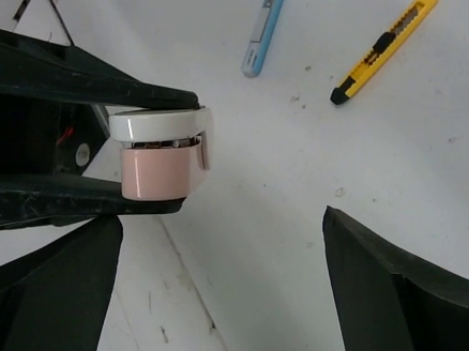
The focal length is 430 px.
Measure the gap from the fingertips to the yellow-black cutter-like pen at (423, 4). 23.9 cm
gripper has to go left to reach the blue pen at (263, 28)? No
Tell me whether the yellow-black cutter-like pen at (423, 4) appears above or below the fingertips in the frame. Above
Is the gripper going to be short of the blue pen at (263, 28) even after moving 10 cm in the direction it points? Yes
